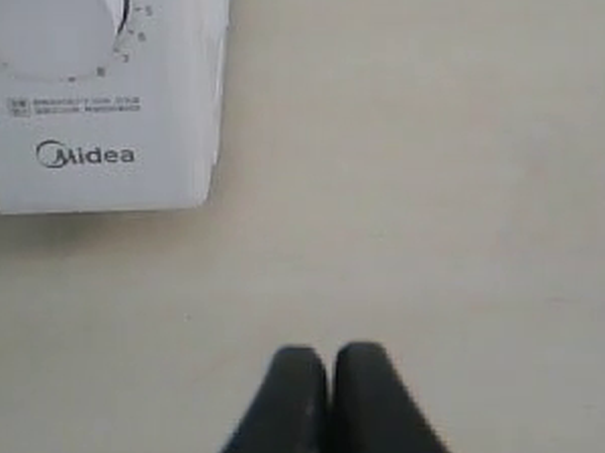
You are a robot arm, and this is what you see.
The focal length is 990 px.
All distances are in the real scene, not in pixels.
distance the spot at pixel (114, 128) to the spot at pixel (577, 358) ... 18.1 cm
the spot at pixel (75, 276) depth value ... 38.6 cm
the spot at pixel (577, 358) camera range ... 34.1 cm
